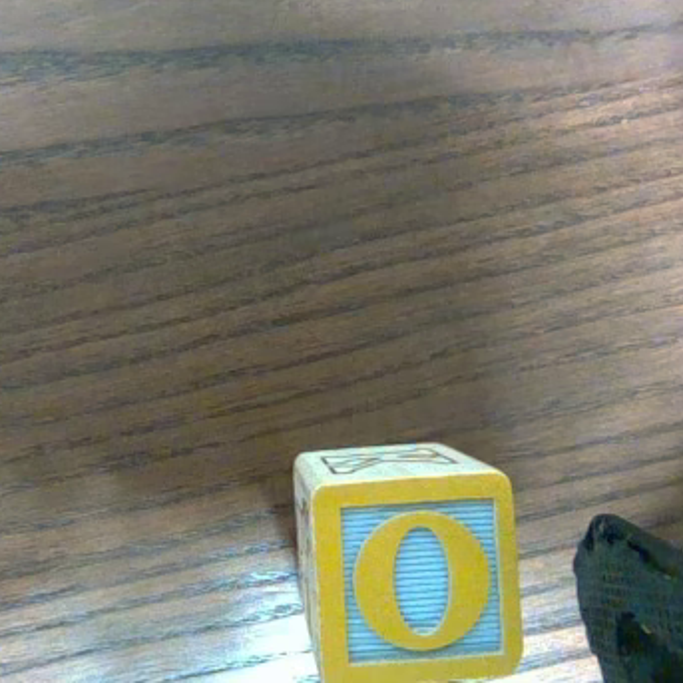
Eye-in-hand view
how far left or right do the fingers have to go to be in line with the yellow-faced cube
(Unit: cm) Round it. 2 centimeters right
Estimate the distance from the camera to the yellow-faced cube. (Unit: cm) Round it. 9 centimeters
